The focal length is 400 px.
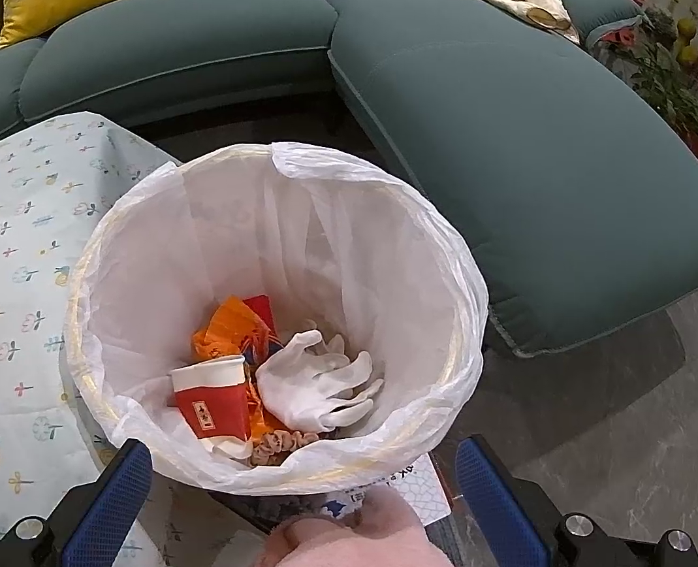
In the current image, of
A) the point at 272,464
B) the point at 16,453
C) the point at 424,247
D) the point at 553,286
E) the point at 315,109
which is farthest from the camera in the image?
the point at 315,109

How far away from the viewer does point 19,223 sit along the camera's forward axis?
0.273 meters

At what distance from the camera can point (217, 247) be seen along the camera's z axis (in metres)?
0.350

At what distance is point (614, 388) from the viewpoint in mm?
753

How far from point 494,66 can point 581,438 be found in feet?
2.352

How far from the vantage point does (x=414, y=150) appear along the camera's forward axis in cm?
55.6

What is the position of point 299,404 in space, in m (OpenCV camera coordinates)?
(-0.042, 0.104, 0.338)

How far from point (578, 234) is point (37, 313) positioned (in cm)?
54.8

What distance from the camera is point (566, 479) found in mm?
634

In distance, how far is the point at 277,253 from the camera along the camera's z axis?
37.4cm

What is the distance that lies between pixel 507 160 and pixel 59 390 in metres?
0.526

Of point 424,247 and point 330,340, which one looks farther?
point 330,340

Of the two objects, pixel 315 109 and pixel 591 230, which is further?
pixel 315 109

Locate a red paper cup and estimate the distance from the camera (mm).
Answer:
[215, 400], 309 mm

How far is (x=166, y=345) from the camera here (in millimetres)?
334

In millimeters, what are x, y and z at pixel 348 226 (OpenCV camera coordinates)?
(0, -46, 329)

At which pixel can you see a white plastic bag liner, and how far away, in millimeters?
(441, 261), 265 millimeters

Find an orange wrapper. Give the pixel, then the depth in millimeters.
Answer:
(227, 326), 372 millimeters

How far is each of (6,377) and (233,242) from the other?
0.226 m

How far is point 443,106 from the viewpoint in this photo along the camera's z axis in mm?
533
